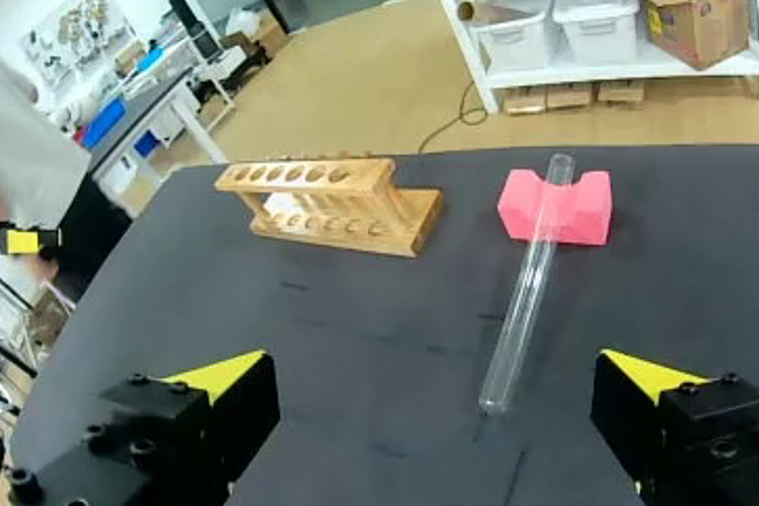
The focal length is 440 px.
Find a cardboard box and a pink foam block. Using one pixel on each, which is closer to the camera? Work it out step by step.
Cardboard box: at (697, 19), depth ~ 116.9 cm
Pink foam block: at (586, 201), depth ~ 30.7 cm
Compare the depths: 30.7 < 116.9
Answer: pink foam block
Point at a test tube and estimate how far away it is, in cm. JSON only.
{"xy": [511, 348], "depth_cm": 28.6}
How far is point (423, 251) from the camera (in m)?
0.387
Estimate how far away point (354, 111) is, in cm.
236.1
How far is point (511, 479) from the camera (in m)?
0.229
